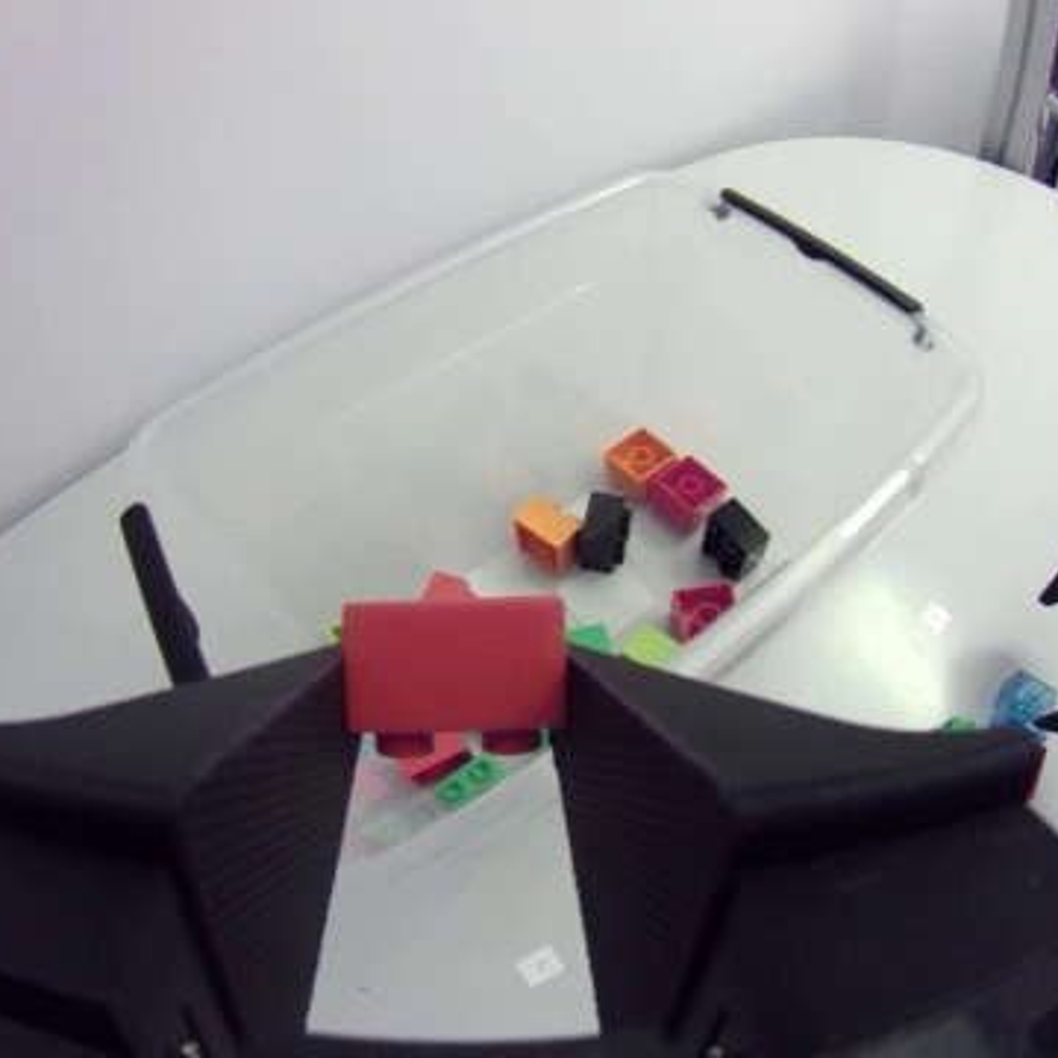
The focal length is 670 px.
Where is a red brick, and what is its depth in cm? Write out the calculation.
Pixel: (456, 662)
Opposite edges: (452, 594), (455, 732)
Span in pixels = sqrt((455 - 452)^2 + (732 - 594)^2) = 138 px
True span: about 2.1 cm
Depth = focal length * true span / span in pixels = 670 * 2.1 / 138 = 10.2 cm
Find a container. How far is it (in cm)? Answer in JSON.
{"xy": [880, 442], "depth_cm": 24.4}
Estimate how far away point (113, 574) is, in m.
0.422
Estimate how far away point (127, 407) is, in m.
0.487
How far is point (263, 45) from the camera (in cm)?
36.6
